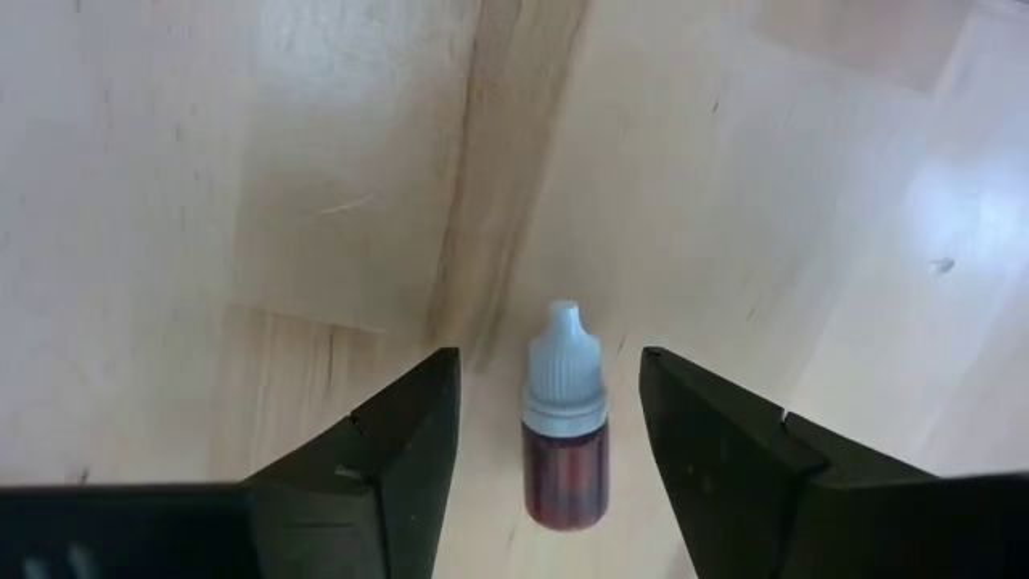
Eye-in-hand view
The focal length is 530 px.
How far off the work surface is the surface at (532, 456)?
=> ~1.6 centimeters.
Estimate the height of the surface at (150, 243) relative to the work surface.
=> ~0.0 centimeters.
